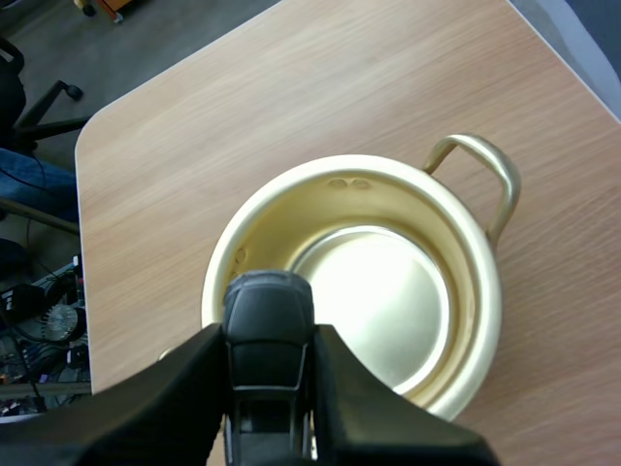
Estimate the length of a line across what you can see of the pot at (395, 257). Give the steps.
Physical size ≈ 15.1 cm
Opposite edges: (251, 196), (501, 292)
Apparent size = √((501 − 251)² + (292 − 196)²) = 268 px
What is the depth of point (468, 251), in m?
0.189
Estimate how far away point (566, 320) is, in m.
0.226
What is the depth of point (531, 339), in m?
0.229
